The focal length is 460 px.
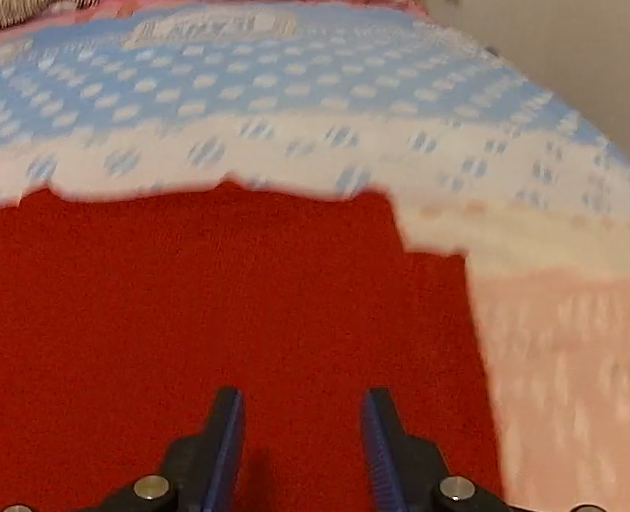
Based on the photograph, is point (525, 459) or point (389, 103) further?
point (389, 103)

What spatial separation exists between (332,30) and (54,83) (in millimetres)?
464

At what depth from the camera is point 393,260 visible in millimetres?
252

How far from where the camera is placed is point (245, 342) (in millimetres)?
206

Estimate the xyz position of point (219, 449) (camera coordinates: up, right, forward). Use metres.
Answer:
(-0.039, -0.019, 0.084)

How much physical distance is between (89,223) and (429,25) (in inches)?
35.05

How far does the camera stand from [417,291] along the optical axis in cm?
23.3

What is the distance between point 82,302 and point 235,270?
8.5 cm

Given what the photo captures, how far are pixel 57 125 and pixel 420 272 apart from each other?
0.40m

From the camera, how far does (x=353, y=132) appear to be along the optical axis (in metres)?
0.39

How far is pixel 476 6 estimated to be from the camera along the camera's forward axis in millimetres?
1528

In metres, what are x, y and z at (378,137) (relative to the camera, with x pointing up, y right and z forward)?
(0.101, 0.054, 0.381)

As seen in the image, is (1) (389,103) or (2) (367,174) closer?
(2) (367,174)

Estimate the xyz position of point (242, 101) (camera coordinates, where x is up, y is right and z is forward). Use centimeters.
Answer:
(16.0, -7.3, 45.0)

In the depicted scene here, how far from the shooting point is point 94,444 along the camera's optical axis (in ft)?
0.52

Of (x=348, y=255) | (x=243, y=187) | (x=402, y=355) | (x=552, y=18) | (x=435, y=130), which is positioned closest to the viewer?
(x=402, y=355)

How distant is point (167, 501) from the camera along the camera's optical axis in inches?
2.64

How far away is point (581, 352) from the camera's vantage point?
0.21 metres

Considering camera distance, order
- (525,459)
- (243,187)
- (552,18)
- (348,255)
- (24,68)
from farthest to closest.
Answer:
(552,18) → (24,68) → (243,187) → (348,255) → (525,459)

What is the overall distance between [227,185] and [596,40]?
1.66 metres

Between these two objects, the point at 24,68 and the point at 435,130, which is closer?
the point at 435,130

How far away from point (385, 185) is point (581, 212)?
0.533ft

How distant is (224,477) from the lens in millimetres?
79
